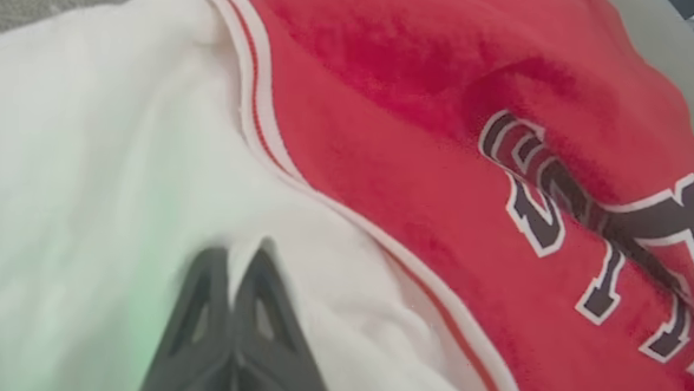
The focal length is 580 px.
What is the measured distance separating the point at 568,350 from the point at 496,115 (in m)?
0.069

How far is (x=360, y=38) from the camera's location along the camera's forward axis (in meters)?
0.154

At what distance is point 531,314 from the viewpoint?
16.3 centimetres

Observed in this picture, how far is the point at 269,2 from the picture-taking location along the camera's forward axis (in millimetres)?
143

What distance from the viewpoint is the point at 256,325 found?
3.18 inches

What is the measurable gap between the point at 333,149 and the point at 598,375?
100mm

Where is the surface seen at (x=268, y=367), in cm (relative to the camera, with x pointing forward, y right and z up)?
(7.3, -1.0, -2.2)

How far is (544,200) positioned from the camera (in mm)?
182

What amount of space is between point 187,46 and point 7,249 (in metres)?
0.057

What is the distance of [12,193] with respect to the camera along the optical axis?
0.286ft

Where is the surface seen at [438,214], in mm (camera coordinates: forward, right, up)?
(154, 23, -4)

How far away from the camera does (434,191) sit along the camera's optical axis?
0.517 ft

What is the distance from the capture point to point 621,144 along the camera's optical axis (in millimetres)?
182

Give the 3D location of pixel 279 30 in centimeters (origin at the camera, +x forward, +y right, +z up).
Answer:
(13.8, -1.6, 4.1)

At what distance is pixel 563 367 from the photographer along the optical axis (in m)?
0.164
